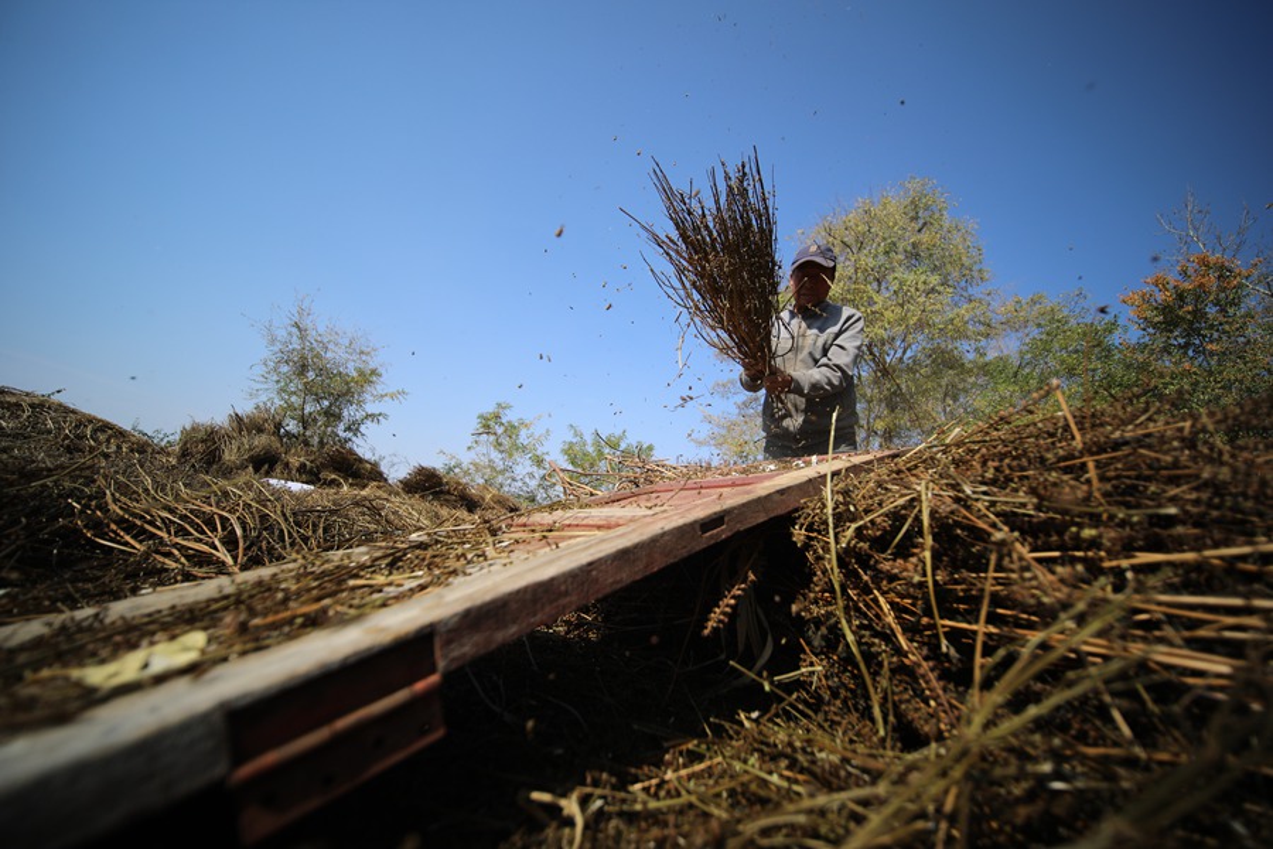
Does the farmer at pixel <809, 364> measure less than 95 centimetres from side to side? Yes
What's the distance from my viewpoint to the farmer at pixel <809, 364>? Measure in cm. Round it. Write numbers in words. Two hundred sixty centimetres
